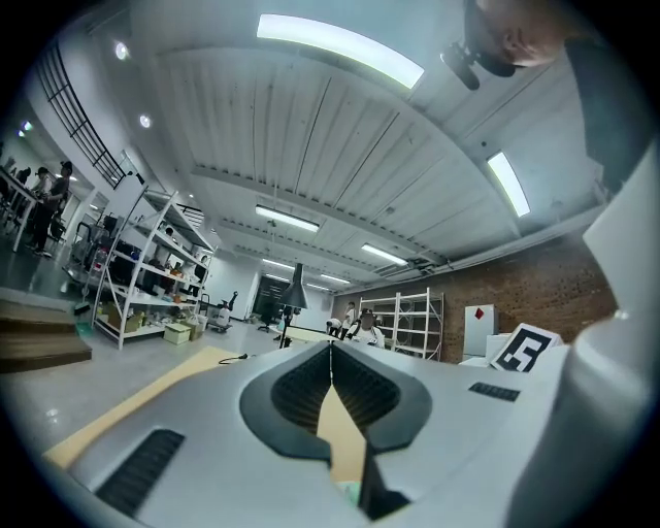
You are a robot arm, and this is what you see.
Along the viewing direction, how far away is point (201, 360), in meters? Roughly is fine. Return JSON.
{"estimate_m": 0.5}

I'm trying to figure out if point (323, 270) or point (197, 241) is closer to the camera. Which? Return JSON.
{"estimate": "point (197, 241)"}

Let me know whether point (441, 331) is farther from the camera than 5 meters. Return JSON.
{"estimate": false}

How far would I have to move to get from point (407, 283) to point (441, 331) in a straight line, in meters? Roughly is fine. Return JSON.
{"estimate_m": 1.9}

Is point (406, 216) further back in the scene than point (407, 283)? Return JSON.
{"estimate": false}

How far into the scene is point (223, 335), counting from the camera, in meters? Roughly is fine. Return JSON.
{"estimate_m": 3.3}

